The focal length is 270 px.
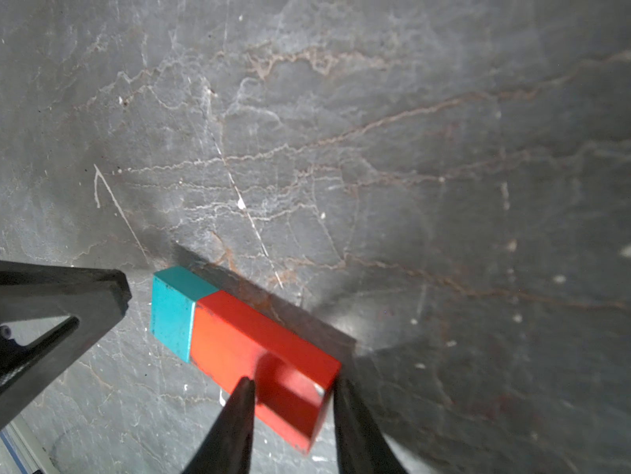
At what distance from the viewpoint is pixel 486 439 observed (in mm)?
77

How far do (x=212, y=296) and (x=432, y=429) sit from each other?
0.293 feet

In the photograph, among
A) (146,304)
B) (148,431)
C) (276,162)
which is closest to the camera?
(276,162)

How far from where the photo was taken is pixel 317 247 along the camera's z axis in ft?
0.299

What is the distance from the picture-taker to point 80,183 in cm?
16.1

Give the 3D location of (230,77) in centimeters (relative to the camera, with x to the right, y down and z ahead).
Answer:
(-3.1, -5.5, 9.6)

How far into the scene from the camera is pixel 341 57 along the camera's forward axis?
0.256 ft

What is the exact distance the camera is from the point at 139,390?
0.547 ft

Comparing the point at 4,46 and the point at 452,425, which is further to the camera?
the point at 4,46

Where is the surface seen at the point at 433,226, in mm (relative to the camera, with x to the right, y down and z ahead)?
(32, -3, 75)

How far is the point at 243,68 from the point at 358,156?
2.07 inches

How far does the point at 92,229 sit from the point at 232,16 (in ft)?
0.496

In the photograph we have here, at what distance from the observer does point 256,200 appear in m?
0.100

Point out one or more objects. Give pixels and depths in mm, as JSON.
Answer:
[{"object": "red block", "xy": [244, 340], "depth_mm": 96}, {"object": "teal block", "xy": [171, 312], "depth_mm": 113}]

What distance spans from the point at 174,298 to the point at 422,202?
102 millimetres

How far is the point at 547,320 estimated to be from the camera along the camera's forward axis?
67mm

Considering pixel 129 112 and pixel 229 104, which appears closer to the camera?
pixel 229 104

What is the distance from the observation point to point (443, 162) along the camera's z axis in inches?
2.80
